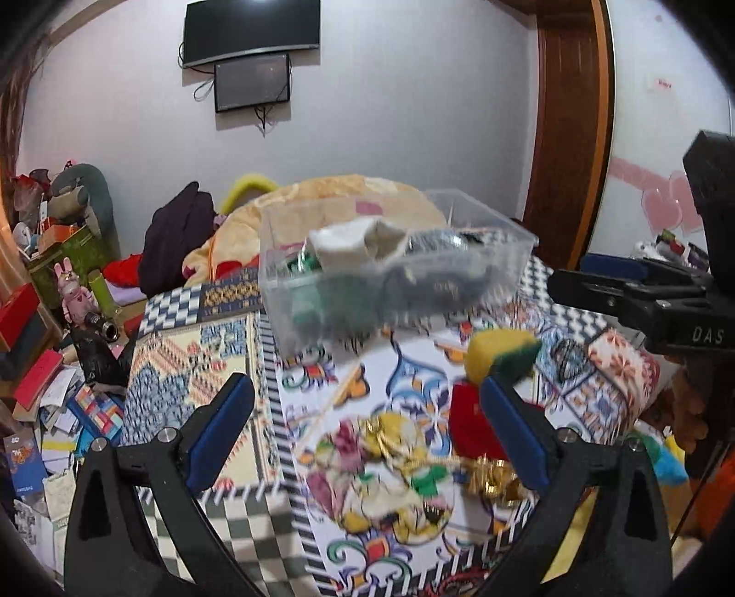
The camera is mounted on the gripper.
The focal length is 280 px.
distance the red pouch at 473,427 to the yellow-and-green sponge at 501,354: 0.052 m.
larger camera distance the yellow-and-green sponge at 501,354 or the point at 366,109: The point at 366,109.
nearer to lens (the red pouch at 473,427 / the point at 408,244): The red pouch at 473,427.
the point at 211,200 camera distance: 0.855 m.
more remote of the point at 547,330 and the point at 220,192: The point at 220,192.
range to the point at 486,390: 0.101 m.
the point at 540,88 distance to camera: 1.490 m.
